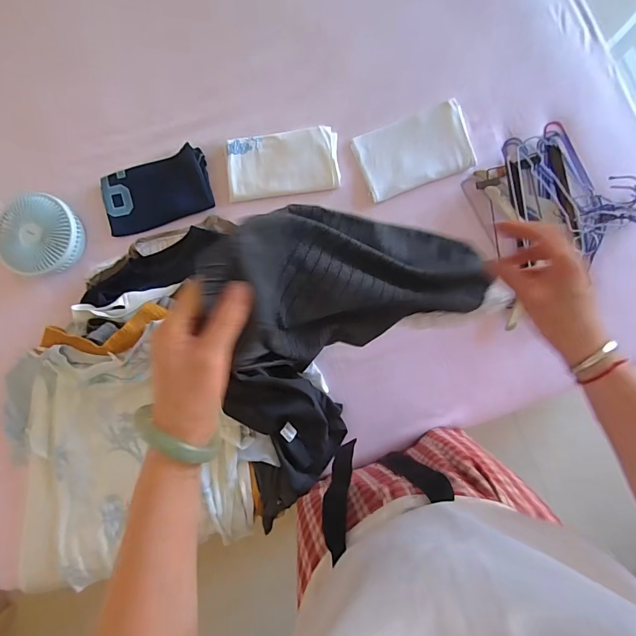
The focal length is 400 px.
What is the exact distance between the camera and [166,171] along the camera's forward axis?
2.867 ft

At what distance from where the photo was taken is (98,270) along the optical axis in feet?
2.831

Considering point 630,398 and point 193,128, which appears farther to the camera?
point 193,128

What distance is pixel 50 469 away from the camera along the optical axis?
0.880m

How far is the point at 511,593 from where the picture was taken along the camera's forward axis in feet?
0.738

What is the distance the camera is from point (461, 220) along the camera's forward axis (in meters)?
0.841

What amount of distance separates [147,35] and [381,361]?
3.094 feet

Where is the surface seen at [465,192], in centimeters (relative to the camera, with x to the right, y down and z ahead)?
(32.5, -27.6, 87.2)

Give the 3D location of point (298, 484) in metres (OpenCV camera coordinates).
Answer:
(-0.039, 0.345, 0.818)

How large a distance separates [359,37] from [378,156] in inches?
10.72

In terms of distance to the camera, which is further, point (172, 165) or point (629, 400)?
point (172, 165)

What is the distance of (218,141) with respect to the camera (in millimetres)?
925

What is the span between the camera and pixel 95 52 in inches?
37.32

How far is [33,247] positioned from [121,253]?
19.0 cm

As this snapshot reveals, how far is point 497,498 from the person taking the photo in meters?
0.432

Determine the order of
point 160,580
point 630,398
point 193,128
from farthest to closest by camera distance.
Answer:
point 193,128 → point 630,398 → point 160,580

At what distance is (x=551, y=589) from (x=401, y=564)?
0.087 m

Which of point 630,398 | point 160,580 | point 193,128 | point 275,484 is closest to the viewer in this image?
point 160,580

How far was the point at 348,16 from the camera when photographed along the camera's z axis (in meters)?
0.869

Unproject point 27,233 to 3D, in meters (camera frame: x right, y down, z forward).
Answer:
(-0.635, -0.185, 0.864)

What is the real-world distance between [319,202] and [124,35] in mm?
628

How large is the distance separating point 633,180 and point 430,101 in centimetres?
46.0

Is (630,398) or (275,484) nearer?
(630,398)
